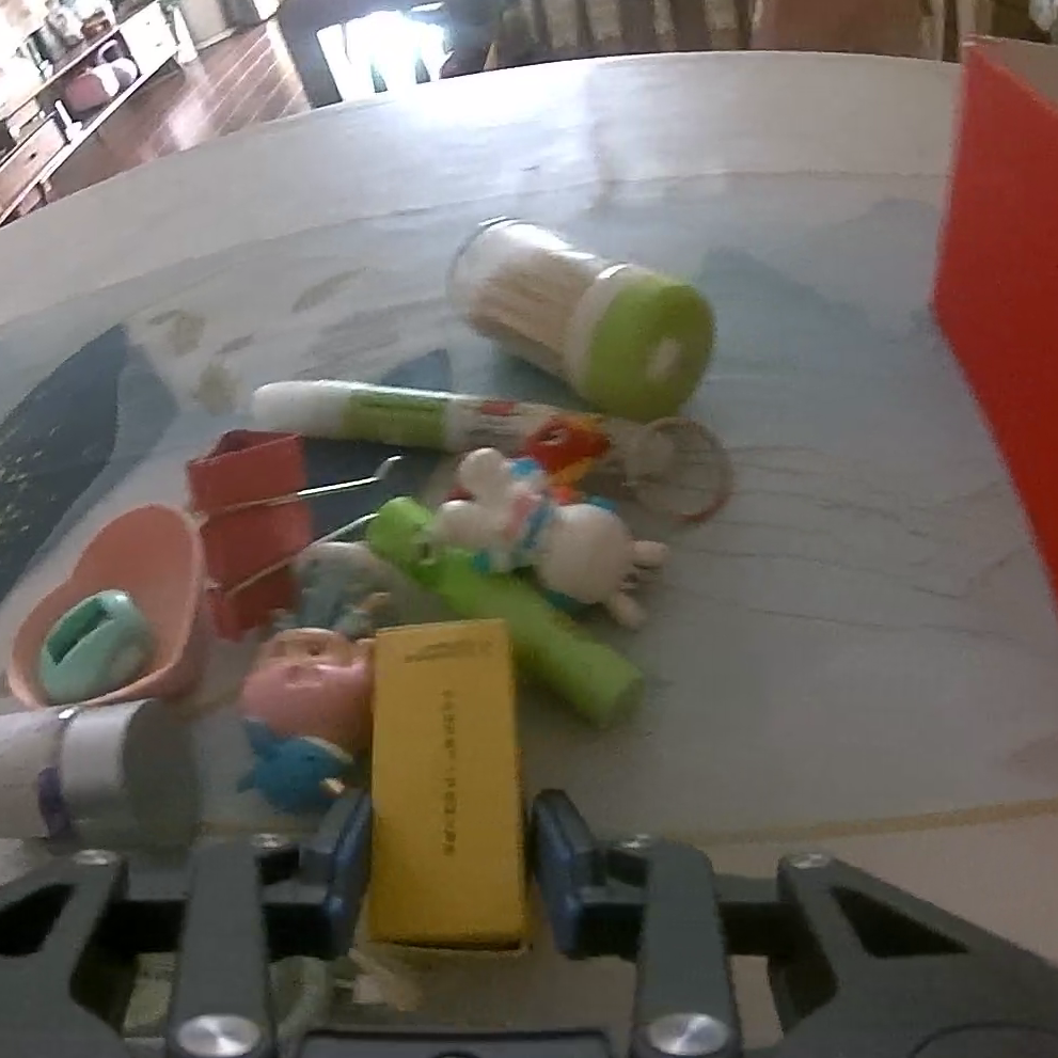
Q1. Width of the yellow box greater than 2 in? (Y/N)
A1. N

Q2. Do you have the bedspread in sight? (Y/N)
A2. N

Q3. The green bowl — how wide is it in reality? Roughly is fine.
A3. no green bowl in view

